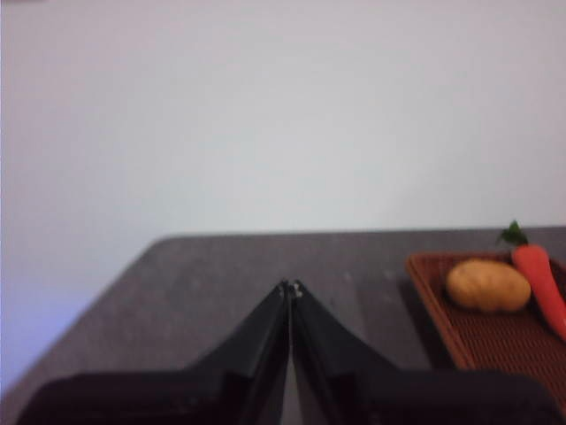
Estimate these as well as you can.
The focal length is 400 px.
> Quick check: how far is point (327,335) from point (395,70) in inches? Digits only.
27.8
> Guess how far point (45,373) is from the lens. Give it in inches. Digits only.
17.2
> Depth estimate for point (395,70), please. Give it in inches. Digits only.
28.1
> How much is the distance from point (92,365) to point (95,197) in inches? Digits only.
16.4
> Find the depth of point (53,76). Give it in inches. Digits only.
28.0
